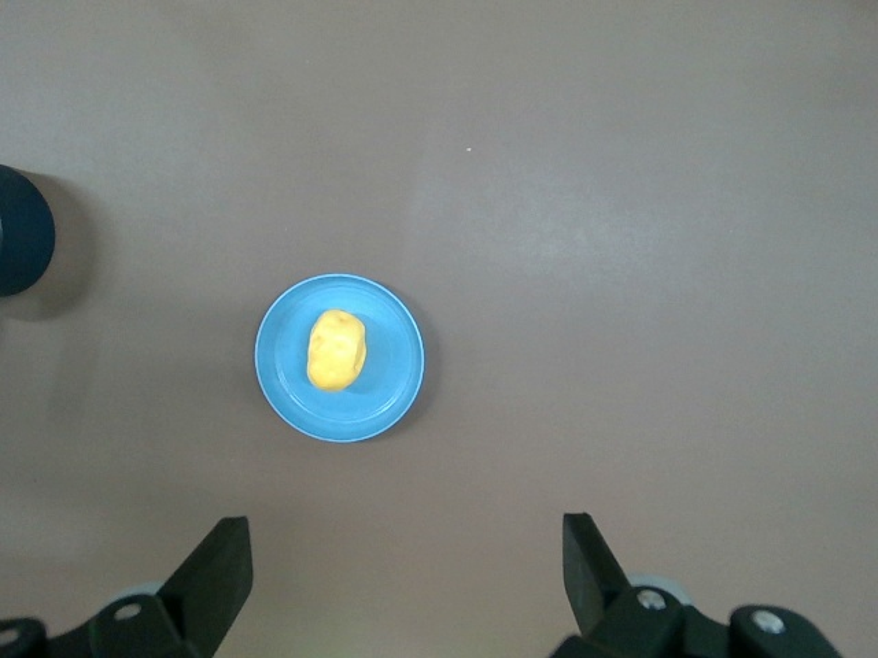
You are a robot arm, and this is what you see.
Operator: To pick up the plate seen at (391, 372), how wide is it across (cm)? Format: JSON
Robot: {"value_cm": 20}
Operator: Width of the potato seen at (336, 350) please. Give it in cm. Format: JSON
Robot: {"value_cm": 6}
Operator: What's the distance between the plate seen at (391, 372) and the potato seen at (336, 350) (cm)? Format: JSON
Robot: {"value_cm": 8}
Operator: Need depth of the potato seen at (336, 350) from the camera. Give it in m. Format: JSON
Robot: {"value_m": 0.58}
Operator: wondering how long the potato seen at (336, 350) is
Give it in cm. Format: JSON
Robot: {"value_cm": 9}
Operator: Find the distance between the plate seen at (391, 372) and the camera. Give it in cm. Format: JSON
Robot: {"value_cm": 63}
